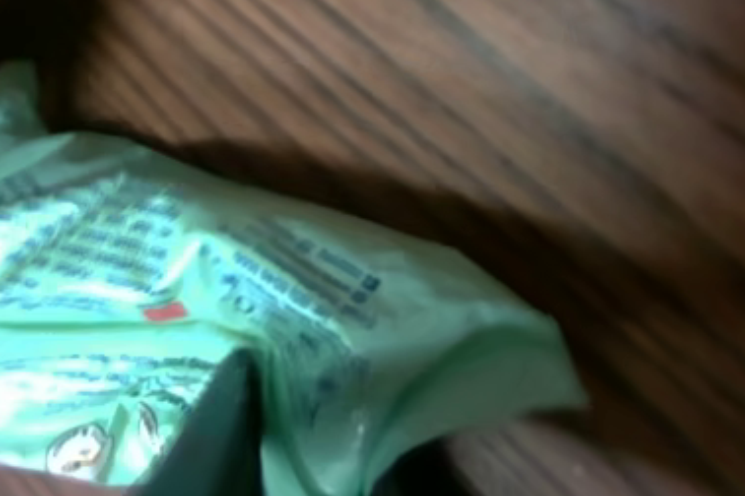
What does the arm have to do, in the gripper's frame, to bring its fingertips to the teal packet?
3.3cm left, 1.6cm up and 0.8cm forward.
